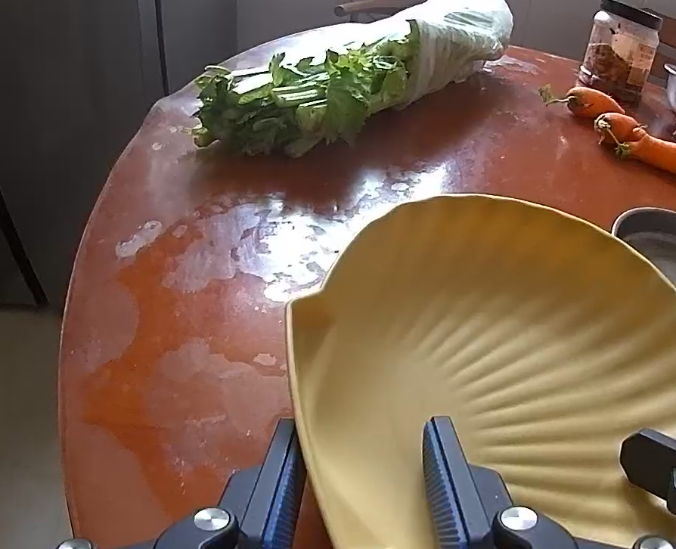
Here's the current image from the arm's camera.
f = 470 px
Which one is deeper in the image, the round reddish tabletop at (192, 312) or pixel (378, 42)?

Pixel (378, 42).

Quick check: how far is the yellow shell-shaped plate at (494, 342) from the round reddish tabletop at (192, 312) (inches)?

5.0 in.

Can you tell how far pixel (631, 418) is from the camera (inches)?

5.0 in.

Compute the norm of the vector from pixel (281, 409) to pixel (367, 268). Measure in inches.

2.4 in.

